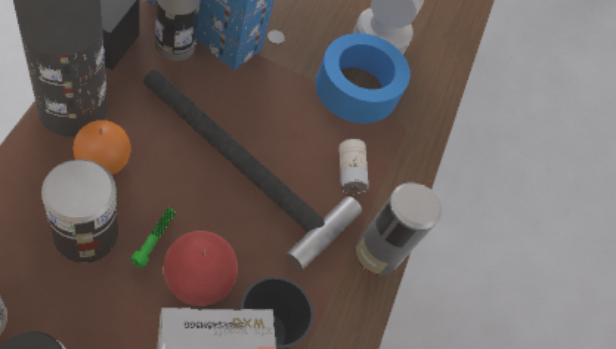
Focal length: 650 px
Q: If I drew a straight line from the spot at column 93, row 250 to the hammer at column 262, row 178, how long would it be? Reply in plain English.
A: Somewhere around 21.9 centimeters.
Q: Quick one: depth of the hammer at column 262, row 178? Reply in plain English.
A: Roughly 78.5 centimeters.
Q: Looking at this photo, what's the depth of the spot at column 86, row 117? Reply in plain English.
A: Maybe 75.7 centimeters.
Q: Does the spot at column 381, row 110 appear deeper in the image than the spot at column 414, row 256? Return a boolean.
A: false
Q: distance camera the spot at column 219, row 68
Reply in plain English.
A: I'd estimate 88.5 centimeters.
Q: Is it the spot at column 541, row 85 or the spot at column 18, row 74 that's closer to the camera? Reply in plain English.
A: That's the spot at column 18, row 74.
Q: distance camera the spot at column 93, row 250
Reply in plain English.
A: It's roughly 67.8 centimeters from the lens.
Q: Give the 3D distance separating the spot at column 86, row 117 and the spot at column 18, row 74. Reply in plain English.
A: Approximately 106.0 centimeters.
